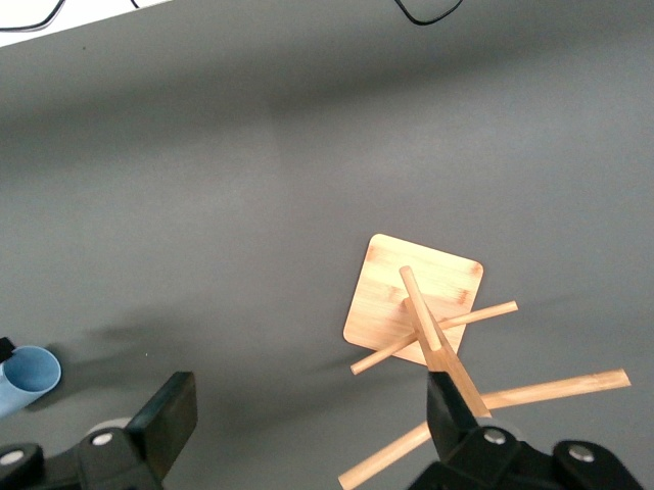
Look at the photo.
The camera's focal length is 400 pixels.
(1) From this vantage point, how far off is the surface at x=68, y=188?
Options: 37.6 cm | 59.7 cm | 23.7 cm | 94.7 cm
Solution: 59.7 cm
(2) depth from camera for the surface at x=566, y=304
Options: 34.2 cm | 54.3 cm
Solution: 54.3 cm
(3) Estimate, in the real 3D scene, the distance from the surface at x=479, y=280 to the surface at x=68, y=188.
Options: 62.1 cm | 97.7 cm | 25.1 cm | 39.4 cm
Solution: 62.1 cm
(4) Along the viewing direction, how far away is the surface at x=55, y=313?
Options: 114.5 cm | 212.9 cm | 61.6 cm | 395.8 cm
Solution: 61.6 cm
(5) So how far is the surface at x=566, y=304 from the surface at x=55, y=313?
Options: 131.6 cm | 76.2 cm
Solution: 76.2 cm
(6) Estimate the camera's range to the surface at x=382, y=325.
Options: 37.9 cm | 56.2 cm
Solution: 56.2 cm
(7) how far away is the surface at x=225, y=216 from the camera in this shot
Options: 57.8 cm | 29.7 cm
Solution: 57.8 cm
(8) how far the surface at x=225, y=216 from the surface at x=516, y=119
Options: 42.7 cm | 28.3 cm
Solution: 42.7 cm
